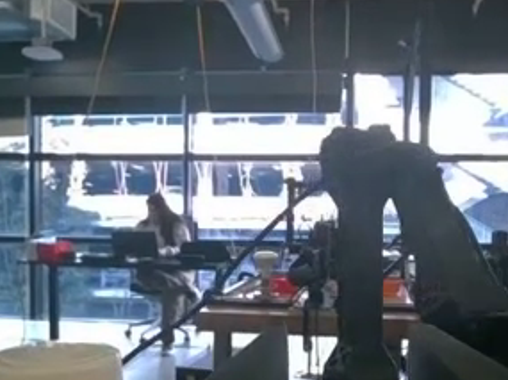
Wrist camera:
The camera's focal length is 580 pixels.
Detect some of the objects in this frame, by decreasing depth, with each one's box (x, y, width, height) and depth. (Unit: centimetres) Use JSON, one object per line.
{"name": "red container", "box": [36, 241, 37, 23], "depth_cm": 413.6}
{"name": "black laptop", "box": [111, 228, 48, 31], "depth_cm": 407.0}
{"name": "red container", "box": [269, 275, 29, 23], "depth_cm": 217.1}
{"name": "wooden workbench", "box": [194, 303, 225, 65], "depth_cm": 195.5}

